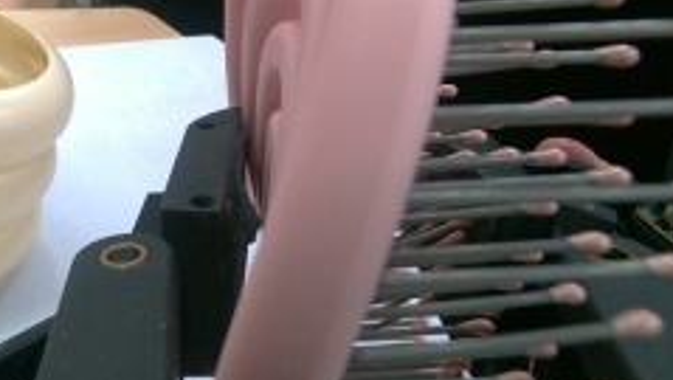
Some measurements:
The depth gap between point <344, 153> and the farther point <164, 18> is 56in.
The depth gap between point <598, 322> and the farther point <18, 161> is 6in.
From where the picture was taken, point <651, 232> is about 9in away.
